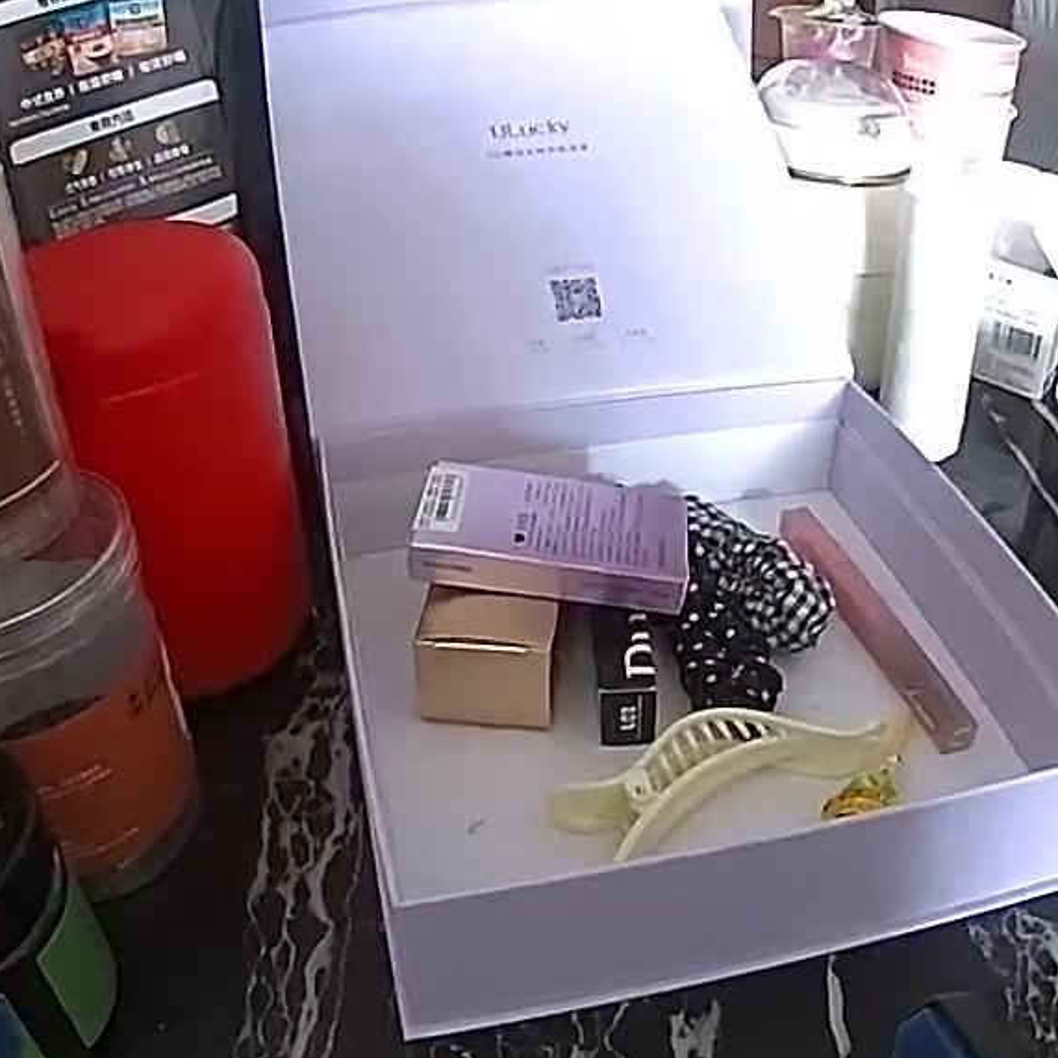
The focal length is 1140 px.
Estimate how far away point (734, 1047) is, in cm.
28.9
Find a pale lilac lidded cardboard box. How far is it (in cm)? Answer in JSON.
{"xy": [749, 886], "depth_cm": 28.1}
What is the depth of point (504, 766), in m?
0.368
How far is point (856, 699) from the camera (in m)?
0.378
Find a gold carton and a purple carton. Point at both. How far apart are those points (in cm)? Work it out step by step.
Gold carton: pixel (490, 658), depth ~ 35.8 cm
Purple carton: pixel (564, 534), depth ~ 37.0 cm
Difference in the image plane ~ 4.8 cm
Depth difference = 37.0 - 35.8 = 1.2 cm
Distance = sqrt(difference in the image plane**2 + depth difference**2) = sqrt(4.8**2 + 1.2**2) = 4.9 cm
